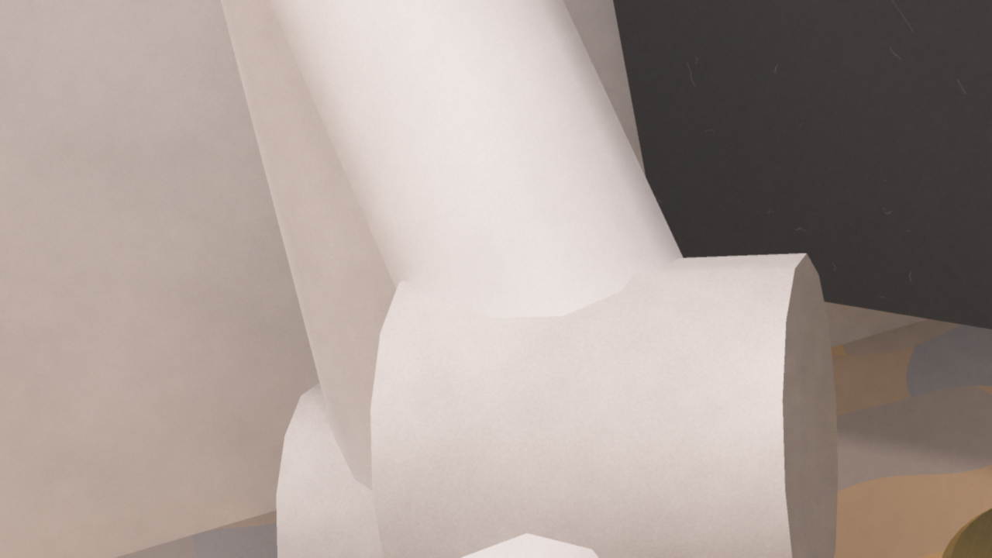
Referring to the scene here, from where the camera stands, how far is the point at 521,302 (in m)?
0.674

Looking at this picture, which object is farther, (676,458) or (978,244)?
(978,244)

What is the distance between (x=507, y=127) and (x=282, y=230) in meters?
0.173

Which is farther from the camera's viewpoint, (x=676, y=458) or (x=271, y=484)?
(x=271, y=484)

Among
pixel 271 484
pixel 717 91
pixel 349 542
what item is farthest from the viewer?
pixel 271 484

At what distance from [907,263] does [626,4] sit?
0.142 m

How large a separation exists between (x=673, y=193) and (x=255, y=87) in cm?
23.7

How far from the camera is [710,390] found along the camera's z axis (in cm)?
64.7

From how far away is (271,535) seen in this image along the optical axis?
107.2 centimetres

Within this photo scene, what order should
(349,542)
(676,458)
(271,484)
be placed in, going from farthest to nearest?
(271,484) > (349,542) > (676,458)

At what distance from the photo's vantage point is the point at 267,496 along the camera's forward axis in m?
1.079

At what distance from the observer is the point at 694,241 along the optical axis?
3.256ft

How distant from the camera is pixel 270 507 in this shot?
3.552ft

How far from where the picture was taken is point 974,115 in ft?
2.921

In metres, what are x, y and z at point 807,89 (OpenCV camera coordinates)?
(0.112, -0.068, 0.919)

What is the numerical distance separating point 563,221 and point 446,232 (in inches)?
1.26

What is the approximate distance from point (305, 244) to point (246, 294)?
0.671 ft

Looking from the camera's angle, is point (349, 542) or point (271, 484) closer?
point (349, 542)

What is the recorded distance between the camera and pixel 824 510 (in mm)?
704

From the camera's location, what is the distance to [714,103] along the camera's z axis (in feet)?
3.100

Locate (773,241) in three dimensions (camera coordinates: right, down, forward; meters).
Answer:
(0.106, -0.014, 0.972)

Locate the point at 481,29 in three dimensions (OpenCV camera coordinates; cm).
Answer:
(-0.4, -6.7, 69.0)

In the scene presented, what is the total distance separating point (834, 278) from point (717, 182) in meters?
0.058
